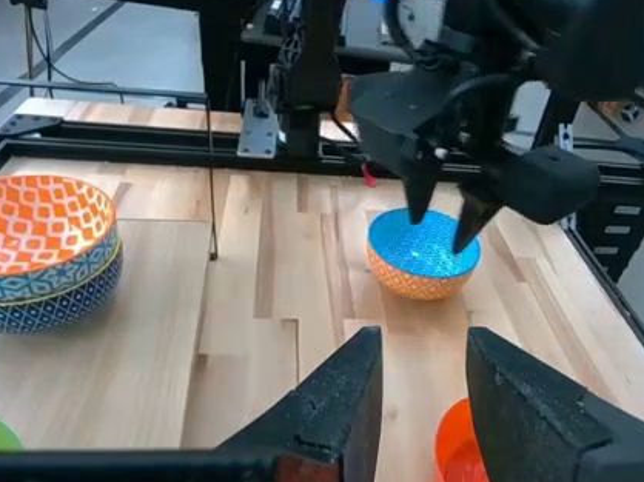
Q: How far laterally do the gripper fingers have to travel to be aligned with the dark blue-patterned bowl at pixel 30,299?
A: left by 9.7in
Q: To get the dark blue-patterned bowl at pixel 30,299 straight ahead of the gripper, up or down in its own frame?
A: down
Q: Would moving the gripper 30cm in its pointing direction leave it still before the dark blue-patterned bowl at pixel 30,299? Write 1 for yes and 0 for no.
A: 0
